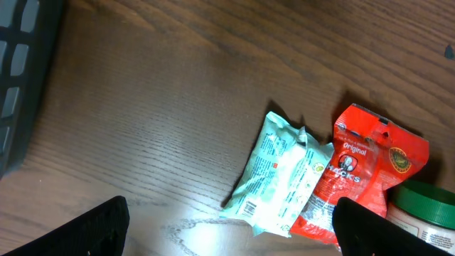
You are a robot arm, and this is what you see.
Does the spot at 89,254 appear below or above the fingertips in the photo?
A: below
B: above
A
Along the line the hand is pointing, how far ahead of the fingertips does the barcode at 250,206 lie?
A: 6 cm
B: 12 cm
B
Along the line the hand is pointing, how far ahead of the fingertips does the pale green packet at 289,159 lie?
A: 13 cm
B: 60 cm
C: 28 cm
A
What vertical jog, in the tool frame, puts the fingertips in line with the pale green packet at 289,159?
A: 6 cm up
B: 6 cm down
B
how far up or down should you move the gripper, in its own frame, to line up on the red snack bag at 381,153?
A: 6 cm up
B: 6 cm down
B
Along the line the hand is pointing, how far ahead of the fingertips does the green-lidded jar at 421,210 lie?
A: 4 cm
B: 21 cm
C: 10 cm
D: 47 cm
C
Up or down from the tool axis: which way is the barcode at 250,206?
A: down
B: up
A
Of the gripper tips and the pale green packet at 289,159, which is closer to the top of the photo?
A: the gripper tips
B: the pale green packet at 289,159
B
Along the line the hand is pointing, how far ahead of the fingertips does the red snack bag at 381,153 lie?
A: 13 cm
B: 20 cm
A
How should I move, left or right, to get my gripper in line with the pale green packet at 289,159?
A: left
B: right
B
